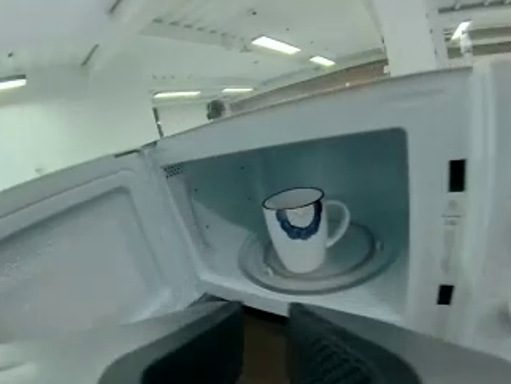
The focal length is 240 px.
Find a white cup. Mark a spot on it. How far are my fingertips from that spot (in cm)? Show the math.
Where the fingertips would meet: at (253, 306), depth ≈ 10.7 cm
White cup: at (292, 213), depth ≈ 24.8 cm
Ahead = object depth − fingertip depth = 24.8 − 10.7 = 14.1 cm
Right of the fingertips ≈ 3.2 cm
Down from the fingertips ≈ -3.2 cm
Distance = √(ahead² + right² + down²) = √(14.1² + 3.2² + (-3.2)²) = 14.8 cm
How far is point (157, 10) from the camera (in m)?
1.74
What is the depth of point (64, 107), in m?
2.46
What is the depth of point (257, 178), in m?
0.48
